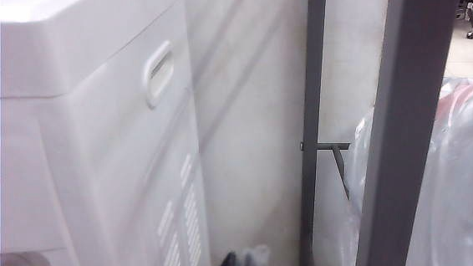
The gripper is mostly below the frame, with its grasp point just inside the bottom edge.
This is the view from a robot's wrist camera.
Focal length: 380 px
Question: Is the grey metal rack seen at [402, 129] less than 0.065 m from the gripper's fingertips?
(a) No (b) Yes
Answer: (a)

